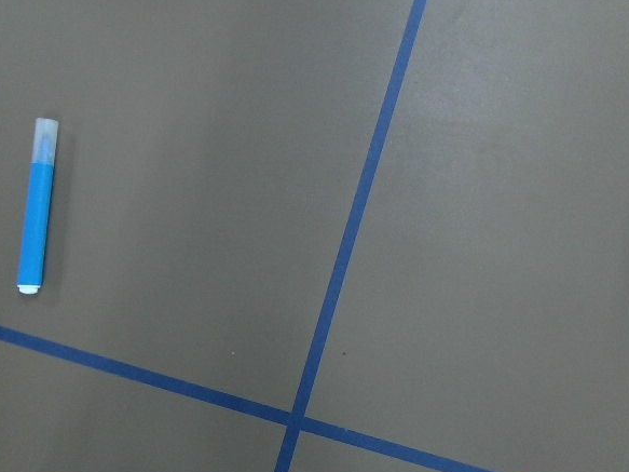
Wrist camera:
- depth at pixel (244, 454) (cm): 36.9
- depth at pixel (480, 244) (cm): 38.6
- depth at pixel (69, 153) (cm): 39.6
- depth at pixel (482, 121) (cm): 39.7
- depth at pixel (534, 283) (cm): 38.2
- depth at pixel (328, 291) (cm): 38.2
